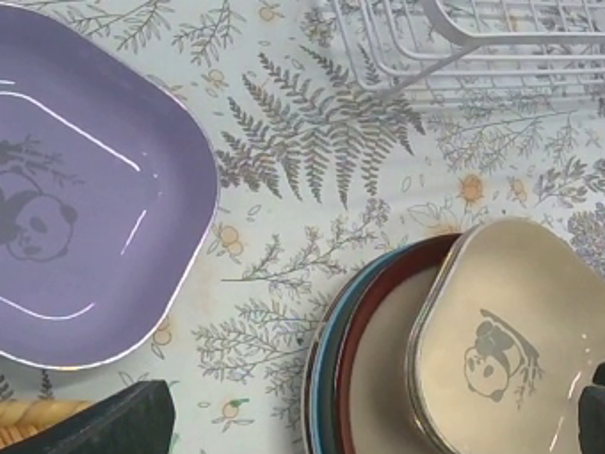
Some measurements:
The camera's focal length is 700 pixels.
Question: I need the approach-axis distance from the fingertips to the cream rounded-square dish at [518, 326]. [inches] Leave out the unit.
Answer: 7.2

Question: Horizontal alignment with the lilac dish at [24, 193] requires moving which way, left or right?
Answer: left

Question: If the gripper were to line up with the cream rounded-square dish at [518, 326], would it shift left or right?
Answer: right

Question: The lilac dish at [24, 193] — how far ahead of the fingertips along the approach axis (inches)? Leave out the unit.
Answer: 6.7

